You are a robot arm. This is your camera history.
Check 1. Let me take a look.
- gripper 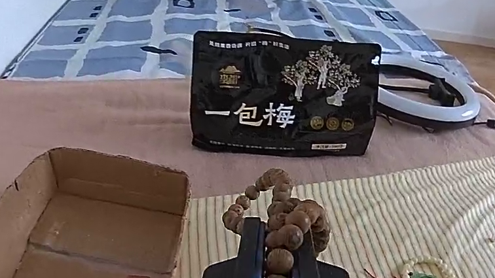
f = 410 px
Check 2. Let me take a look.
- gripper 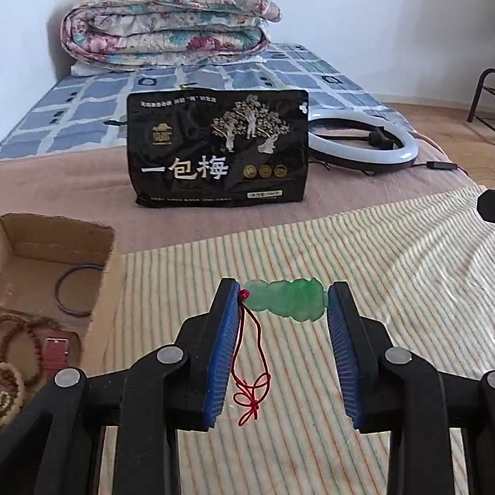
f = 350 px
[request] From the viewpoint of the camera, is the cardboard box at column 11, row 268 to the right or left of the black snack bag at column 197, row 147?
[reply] left
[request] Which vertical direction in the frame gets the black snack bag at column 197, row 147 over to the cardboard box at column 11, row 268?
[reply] down
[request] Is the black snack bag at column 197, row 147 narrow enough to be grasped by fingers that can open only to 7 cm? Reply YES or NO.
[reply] NO
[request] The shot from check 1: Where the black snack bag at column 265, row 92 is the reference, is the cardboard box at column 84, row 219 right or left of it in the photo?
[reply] left
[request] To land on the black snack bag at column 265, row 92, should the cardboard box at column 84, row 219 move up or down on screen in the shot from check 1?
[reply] up
